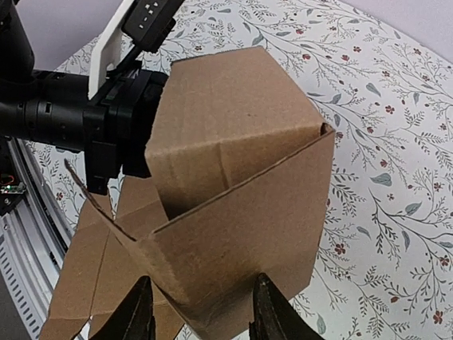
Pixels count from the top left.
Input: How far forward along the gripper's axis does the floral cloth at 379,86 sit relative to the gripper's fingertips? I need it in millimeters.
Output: 324 mm
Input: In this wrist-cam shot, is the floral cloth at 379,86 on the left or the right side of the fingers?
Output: right
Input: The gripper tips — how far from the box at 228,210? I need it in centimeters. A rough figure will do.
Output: 4 cm
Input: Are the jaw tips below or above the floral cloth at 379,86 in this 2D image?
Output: below
